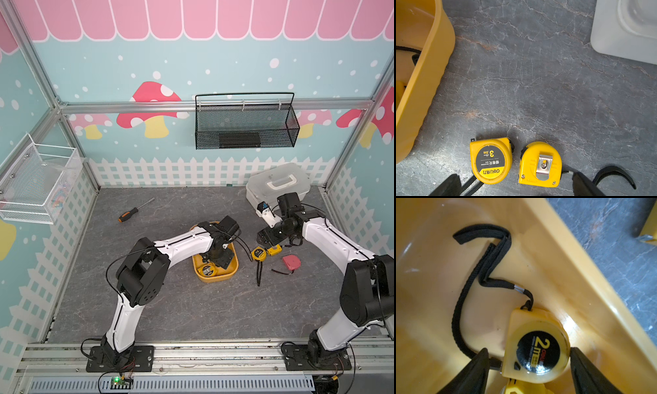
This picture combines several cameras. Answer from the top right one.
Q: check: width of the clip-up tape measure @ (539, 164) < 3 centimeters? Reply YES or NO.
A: NO
